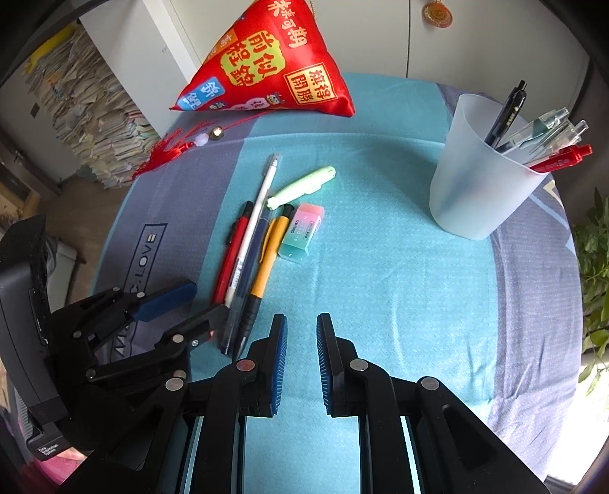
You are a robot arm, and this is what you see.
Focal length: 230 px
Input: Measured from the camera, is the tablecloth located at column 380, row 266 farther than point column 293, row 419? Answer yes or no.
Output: Yes.
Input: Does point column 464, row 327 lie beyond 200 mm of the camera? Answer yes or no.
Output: No.
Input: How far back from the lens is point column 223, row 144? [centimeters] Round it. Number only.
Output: 25
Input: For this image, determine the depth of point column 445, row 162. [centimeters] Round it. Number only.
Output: 13
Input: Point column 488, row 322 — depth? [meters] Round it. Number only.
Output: 0.13
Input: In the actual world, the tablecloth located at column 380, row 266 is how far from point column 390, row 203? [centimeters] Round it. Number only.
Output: 6
